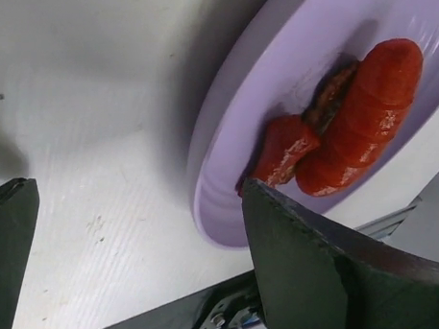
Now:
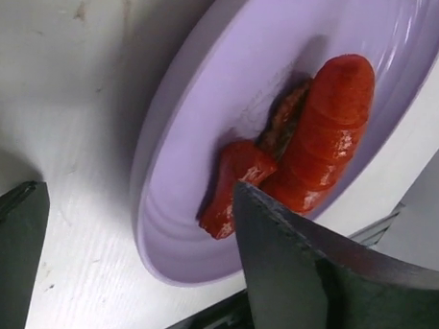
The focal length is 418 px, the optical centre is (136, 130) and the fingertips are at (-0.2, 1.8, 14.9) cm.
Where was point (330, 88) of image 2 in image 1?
[379, 70]
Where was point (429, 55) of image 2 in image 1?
out of view
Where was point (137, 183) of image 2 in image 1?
[199, 150]
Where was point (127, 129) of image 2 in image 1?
[192, 97]
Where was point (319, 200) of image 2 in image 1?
[356, 177]
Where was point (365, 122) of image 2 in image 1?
[410, 104]
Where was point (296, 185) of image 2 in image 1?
[336, 161]
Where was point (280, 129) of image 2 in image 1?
[323, 108]
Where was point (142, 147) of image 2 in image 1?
[205, 115]
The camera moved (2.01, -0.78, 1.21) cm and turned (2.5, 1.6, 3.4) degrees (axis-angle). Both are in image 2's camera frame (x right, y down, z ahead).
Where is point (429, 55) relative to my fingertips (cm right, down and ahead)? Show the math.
Match in image 1: out of view, so can't triangulate
Depth ≈ 22.7 cm
Right of the camera ≈ 16.3 cm
Down from the camera ≈ -4.2 cm
Offset = (right, down, depth) - fingertips = (16.3, -4.2, 22.7) - (-0.2, 1.8, 14.9) = (16.5, -6.0, 7.8) cm
Between the fingers? no
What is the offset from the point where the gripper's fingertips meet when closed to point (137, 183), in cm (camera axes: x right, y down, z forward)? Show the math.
Match in image 1: (199, 150)
Lens distortion: small
With the camera's turn undone = (199, 150) rotated by (-2.5, -1.6, -3.4) degrees = (189, 165)
Disparity in x = 189 - 137 = 52 px
Pixels from centre = 189 - 136 = 53 px
Depth = (focal length * move right - pixels from centre * move ahead) / disparity = (418 * 2.01 - 53 * 1.21) / 52 = (840.18 - 64.13) / 52 = 776.05 / 52 = 14.9 cm
Right of the camera = (x - centre x) * depth / focal length = (137 - 136) * 14.9 / 418 = 0.0 cm
Down from the camera = (y - centre y) * depth / focal length = (183 - 130) * 14.9 / 418 = 1.9 cm
Offset = (right, down, depth) - fingertips = (0.0, 1.9, 14.9) - (-0.2, 1.8, 14.9) = (0.2, 0.1, 0.0) cm
Between the fingers? yes
